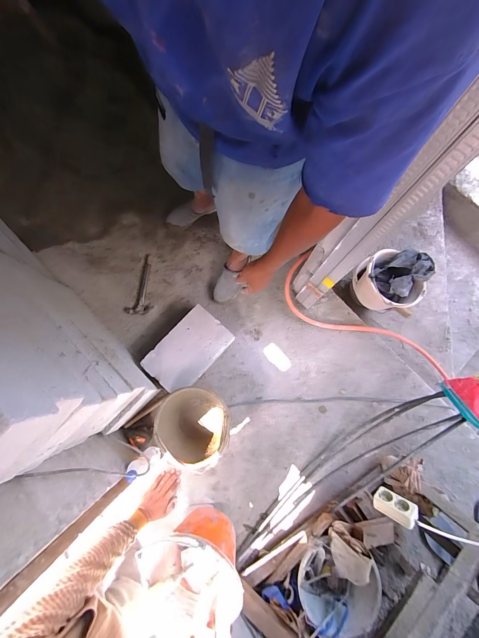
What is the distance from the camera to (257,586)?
960mm

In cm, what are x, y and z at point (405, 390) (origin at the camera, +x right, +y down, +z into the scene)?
(68.9, 29.9, 116.2)

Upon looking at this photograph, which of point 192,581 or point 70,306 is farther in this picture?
point 70,306

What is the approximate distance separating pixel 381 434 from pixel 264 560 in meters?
0.631

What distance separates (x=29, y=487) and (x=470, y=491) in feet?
4.849

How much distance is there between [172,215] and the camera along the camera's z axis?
4.033ft

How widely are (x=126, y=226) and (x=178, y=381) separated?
2.615 ft

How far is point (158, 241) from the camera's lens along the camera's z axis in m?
1.282

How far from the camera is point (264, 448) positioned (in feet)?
3.619

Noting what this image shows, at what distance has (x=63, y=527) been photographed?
58.8 cm

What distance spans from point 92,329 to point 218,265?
1.930 ft

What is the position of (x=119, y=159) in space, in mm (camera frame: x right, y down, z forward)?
(-620, -822, 1443)

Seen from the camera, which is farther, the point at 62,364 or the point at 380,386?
the point at 380,386

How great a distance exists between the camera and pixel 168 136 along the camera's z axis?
2.170ft

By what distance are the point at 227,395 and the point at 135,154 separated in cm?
131.3

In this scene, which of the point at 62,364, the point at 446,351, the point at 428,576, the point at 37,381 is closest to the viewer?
the point at 37,381

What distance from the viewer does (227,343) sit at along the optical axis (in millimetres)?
1095

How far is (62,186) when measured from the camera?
1.328m

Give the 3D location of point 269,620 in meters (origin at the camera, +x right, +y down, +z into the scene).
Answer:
(0.103, 1.016, 0.943)

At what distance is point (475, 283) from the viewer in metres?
1.644

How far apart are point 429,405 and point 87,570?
1295 millimetres

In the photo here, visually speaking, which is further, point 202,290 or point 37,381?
point 202,290

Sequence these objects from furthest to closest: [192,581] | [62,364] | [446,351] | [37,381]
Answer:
[446,351] > [192,581] > [62,364] > [37,381]
